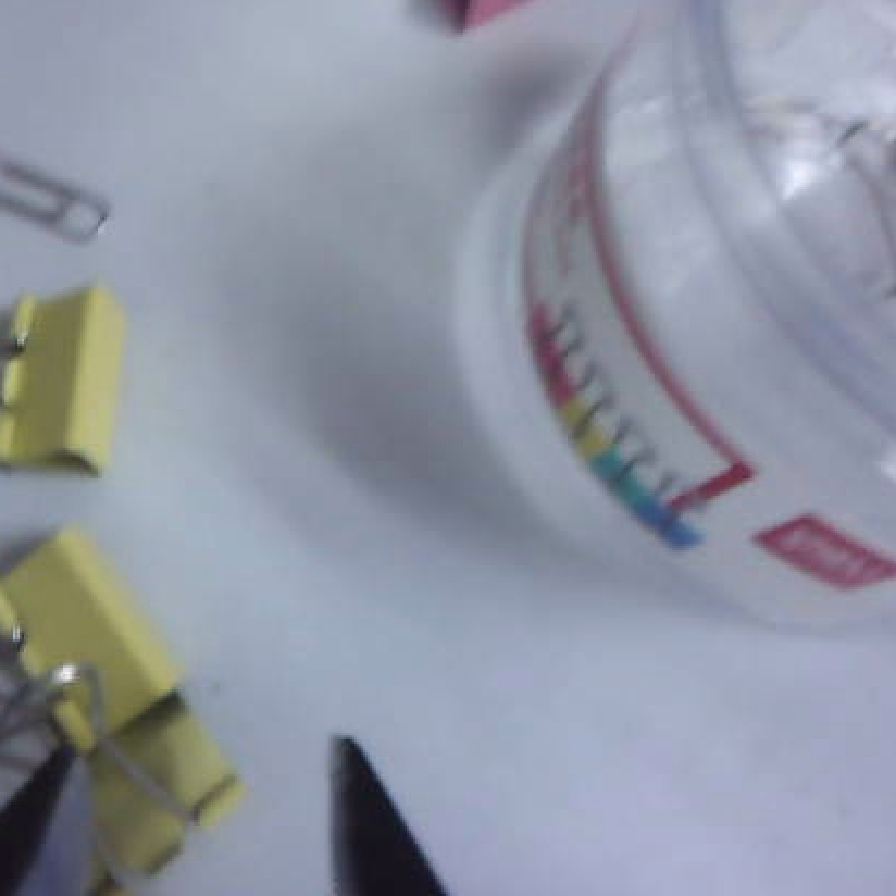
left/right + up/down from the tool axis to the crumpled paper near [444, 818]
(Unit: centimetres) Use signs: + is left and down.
Not visible.

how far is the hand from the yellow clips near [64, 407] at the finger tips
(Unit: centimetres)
6.1

